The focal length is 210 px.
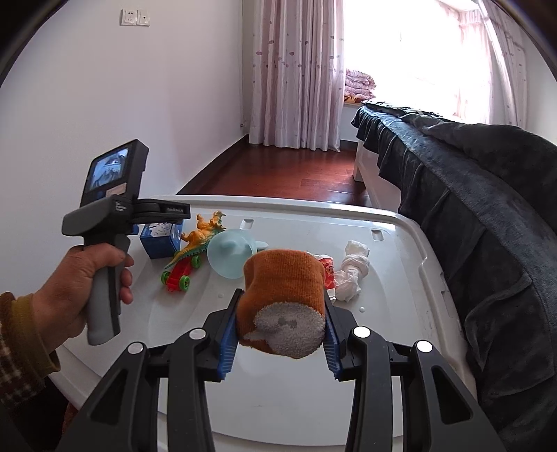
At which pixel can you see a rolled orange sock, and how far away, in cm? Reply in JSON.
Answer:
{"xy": [283, 299], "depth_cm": 8.8}

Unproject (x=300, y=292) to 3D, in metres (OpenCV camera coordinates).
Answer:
(0.009, 0.022, 0.089)

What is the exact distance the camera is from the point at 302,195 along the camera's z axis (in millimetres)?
1174

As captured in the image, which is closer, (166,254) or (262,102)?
(166,254)

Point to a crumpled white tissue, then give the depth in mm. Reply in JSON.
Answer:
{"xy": [351, 271], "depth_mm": 251}

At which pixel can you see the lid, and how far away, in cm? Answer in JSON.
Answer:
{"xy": [400, 313], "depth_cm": 23.2}

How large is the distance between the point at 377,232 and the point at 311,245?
5.02 inches

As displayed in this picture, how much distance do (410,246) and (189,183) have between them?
1133mm

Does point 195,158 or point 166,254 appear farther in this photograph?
point 195,158

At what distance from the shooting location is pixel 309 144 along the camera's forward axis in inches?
68.81

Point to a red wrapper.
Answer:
(327, 273)

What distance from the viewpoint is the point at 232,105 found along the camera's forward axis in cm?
142.7

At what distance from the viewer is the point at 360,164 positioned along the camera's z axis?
3.827 feet

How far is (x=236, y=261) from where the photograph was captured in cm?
26.2

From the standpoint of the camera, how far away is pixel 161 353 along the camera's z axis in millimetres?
69

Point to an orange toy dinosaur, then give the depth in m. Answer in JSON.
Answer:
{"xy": [202, 231], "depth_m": 0.297}

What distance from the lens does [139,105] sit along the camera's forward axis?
57.7 cm

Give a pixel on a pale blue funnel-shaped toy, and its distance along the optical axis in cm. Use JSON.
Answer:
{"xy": [228, 256], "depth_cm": 26.0}

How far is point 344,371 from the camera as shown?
0.062 m

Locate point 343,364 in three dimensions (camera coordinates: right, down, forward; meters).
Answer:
(0.022, 0.043, 0.064)

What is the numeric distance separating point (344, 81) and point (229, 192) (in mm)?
1341

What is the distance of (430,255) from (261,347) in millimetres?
335

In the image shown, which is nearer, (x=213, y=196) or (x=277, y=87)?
(x=213, y=196)
